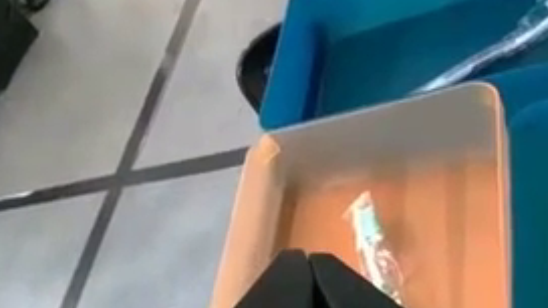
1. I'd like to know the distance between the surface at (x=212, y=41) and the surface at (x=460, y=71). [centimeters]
Around 221.3 cm, point to point.
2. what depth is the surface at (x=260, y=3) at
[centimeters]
Estimated at 266.1 cm.
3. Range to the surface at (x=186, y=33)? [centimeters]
Its depth is about 283.7 cm.
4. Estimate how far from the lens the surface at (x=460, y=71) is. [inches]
It's roughly 20.6 in from the lens.
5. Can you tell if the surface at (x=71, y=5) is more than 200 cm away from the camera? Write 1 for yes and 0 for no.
1
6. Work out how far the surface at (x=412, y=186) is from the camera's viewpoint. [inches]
Approximately 19.2 in.
